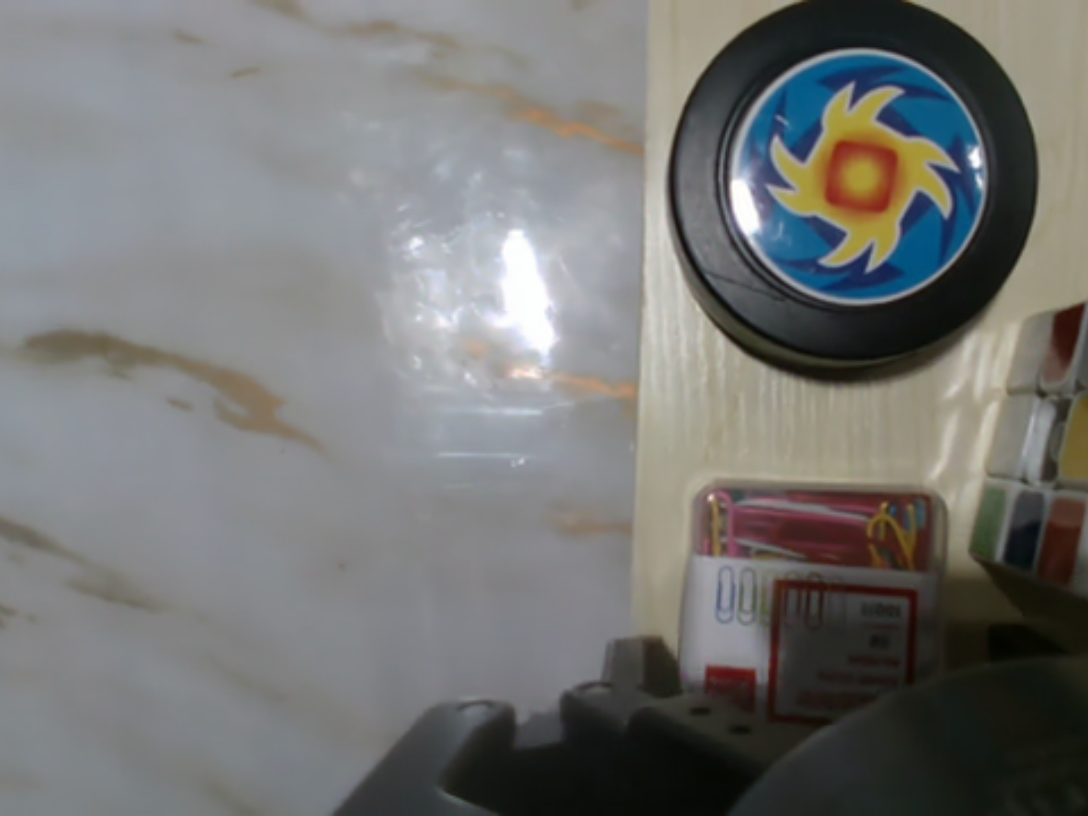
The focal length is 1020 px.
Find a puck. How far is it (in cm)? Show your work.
Position in the image: (853, 166)
Edges: (669, 184), (1037, 184)
Apparent size = 1037 - 669 = 368 px
Physical size ~ 7.2 cm
Distance = focal length * physical size / apparent size = 1020 * 7.2 / 368 = 20.0 cm
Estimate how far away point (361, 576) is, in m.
0.360
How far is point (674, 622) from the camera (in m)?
0.228
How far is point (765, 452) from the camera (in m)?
0.230
